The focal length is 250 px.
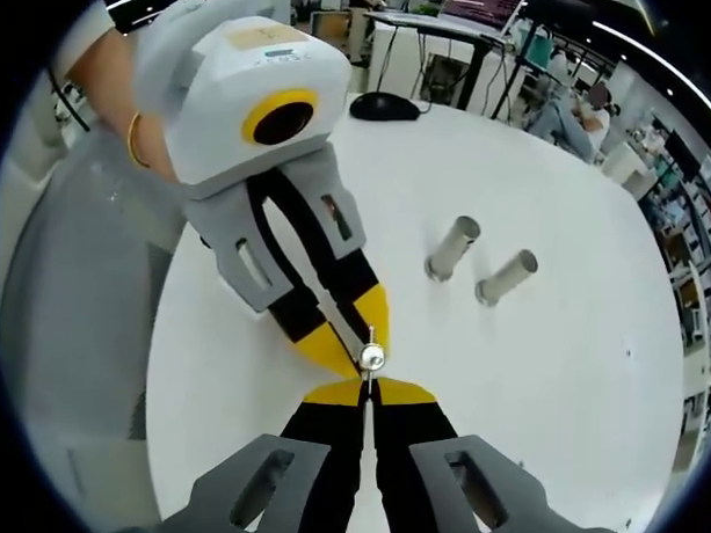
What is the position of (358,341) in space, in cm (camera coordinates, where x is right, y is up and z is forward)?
(0.2, -5.6, 17.7)

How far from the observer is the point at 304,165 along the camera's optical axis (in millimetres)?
117

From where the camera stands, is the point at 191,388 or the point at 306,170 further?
the point at 191,388

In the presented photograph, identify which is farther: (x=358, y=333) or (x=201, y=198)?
(x=358, y=333)

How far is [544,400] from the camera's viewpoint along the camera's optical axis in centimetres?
15.2

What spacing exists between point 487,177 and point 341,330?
0.27m

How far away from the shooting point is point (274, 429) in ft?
0.46

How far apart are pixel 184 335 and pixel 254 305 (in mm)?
121

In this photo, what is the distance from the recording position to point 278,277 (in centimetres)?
11.1

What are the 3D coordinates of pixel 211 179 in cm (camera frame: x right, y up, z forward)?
(-5.6, 3.4, 8.0)

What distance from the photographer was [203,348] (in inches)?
6.40

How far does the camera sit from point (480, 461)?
0.04 metres

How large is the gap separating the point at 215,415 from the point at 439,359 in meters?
0.18

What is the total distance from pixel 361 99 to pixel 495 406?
16.26 inches

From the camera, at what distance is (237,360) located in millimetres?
162

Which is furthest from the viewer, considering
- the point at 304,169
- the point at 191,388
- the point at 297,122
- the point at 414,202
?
the point at 414,202

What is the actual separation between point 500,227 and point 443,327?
0.469 ft

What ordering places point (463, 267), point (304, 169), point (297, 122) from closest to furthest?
point (297, 122), point (304, 169), point (463, 267)

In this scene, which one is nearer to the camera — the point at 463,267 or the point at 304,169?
the point at 304,169

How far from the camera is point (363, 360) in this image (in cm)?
11.4

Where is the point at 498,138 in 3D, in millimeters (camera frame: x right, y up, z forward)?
(257, 235, 347)

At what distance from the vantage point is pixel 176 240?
0.22 metres

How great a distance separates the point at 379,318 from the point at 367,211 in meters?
0.13
